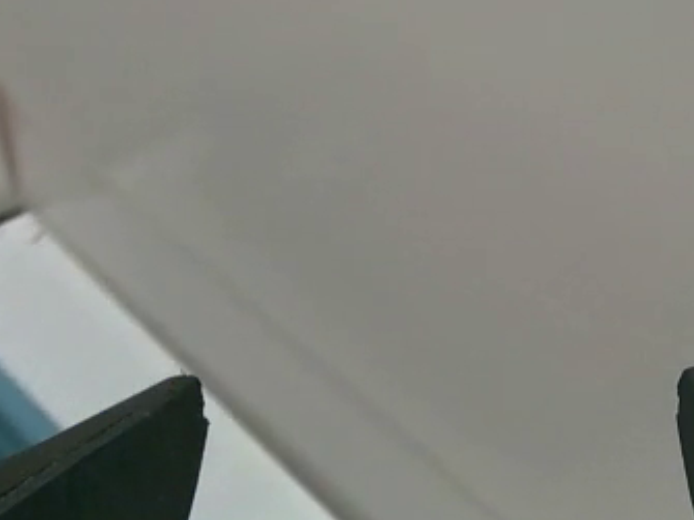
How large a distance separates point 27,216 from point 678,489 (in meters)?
0.636

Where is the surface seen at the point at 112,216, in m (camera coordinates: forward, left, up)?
(0.668, 0.179, 0.033)

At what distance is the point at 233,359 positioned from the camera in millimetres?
633

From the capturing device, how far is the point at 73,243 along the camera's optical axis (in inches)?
29.62

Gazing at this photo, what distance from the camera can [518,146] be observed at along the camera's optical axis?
0.327m

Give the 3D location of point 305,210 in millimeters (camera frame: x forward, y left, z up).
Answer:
(466, 22, 27)

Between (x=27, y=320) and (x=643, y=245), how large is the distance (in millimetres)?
555

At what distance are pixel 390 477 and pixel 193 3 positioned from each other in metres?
0.316

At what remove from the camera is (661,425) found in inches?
13.45

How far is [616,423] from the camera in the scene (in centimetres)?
36.3

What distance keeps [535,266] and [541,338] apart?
0.040 metres

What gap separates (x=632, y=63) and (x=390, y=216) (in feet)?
0.555

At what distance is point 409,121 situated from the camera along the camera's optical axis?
36.9cm

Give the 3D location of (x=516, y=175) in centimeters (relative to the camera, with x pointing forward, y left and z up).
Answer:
(33.6, -7.1, 3.5)

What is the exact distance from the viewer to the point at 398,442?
0.517m

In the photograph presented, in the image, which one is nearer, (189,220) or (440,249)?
(440,249)

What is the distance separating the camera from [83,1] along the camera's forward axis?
0.528 metres

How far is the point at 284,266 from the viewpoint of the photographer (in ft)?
1.686

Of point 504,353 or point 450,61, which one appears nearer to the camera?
point 450,61

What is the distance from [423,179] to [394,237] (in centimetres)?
4.7

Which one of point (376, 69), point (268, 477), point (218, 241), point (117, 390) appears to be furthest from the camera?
point (117, 390)

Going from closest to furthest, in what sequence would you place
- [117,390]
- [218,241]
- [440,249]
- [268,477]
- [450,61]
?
[450,61] → [440,249] → [218,241] → [268,477] → [117,390]

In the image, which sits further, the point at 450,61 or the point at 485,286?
the point at 485,286
